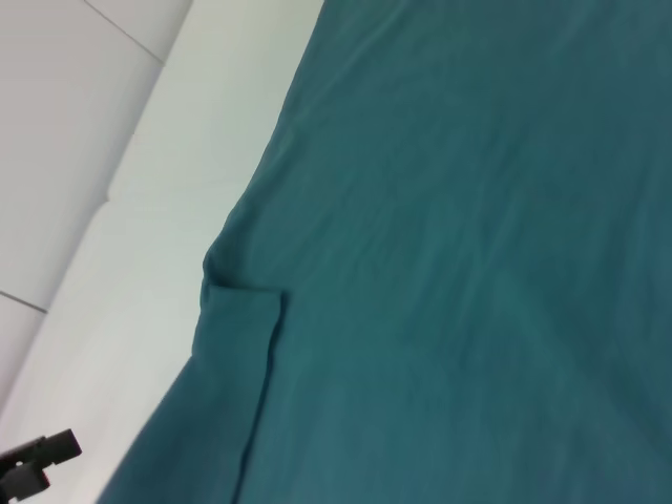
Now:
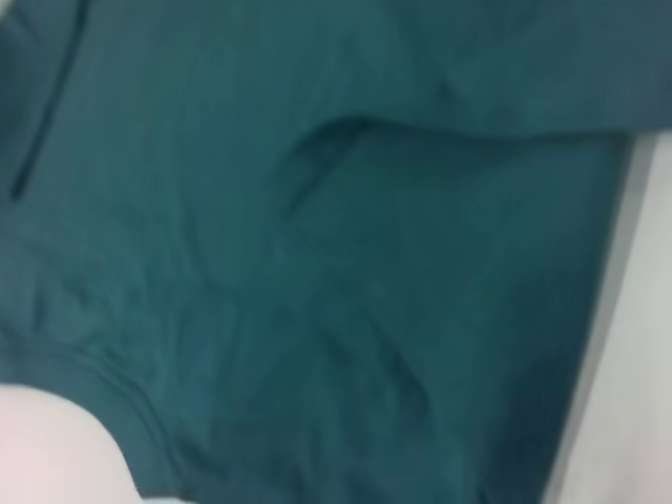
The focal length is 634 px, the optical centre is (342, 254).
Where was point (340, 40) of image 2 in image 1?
[573, 439]
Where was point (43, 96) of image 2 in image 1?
[234, 443]
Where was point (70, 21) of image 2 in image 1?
[260, 365]
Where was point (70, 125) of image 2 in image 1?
[264, 481]
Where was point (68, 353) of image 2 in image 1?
out of view
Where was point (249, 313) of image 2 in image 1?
out of view
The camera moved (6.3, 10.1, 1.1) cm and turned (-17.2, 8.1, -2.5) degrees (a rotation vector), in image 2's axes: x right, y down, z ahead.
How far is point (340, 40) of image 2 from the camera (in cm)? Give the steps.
Same point in image 1: (573, 439)
Lens distortion: small
Without the rotation = (573, 439) rotated by (17.2, -8.1, 2.5) degrees = (465, 247)
Disparity in y = 247 − 40 = 207 px
Pixels from centre = 247 − 254 = -7 px
Depth = (focal length × move down − pixels from centre × move ahead) / disparity = (634 × 10.1 − (-7) × 1.1) / 207 = (6403.4 − (-7.7)) / 207 = 6411.1 / 207 = 31.0 cm
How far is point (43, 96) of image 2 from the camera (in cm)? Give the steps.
Same point in image 1: (234, 443)
Lens distortion: small
Without the rotation = (234, 443) rotated by (17.2, -8.1, 2.5) degrees = (141, 243)
Disparity in y = 243 − 96 = 147 px
Pixels from centre = 243 − 254 = -11 px
Depth = (focal length × move down − pixels from centre × move ahead) / disparity = (634 × 10.1 − (-11) × 1.1) / 147 = (6403.4 − (-12.1)) / 147 = 6415.5 / 147 = 43.6 cm
